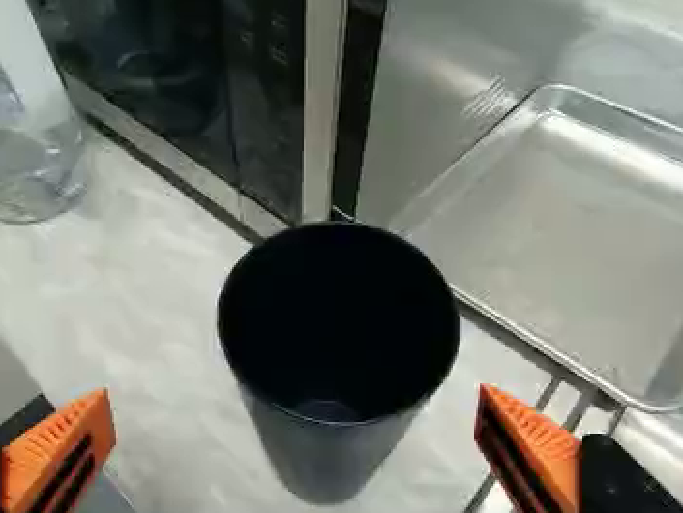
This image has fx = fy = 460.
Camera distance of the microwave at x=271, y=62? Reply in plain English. The depth is 24.8 cm.
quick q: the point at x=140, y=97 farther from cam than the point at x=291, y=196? yes
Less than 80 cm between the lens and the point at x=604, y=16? yes
